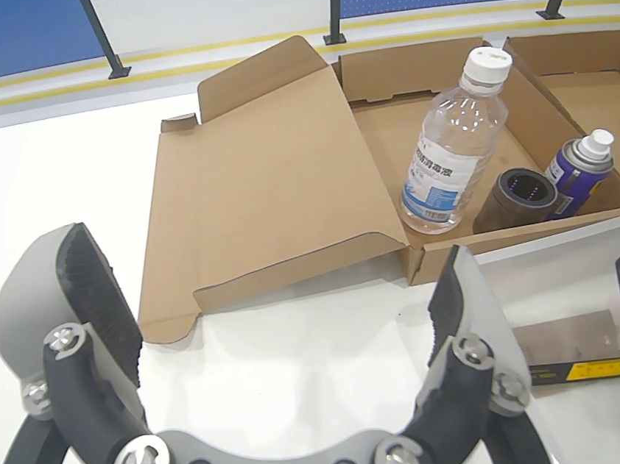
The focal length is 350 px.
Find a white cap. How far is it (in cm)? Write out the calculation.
Position in the image: (488, 66)
Edge pixels: (479, 91), (493, 47)
Size in the image = √((493 − 479)² + (91 − 47)²) = 46 px
True size ≈ 3.2 cm
Distance = focal length × true size / size in the image = 350 × 3.2 / 46 = 24.3 cm
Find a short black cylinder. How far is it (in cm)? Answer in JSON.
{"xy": [519, 201], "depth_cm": 30.2}
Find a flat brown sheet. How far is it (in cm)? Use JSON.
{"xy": [567, 337], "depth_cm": 29.5}
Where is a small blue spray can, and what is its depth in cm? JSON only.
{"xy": [582, 168], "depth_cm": 28.9}
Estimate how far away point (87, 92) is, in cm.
232.8
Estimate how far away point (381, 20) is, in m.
2.268
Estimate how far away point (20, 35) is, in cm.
216.6
